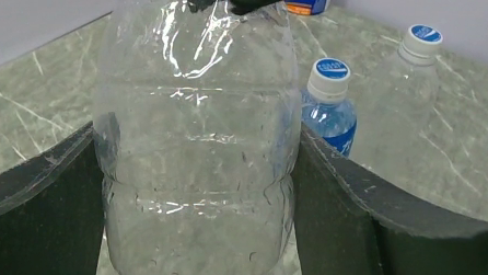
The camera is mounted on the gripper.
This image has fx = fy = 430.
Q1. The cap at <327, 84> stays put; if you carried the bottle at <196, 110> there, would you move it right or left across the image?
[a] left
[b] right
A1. b

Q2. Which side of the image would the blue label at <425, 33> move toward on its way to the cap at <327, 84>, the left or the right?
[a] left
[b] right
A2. a

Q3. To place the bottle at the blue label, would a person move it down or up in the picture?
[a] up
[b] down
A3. a

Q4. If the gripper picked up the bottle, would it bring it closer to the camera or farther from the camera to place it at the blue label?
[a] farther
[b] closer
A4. a

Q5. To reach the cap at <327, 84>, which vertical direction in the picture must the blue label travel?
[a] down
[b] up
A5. a

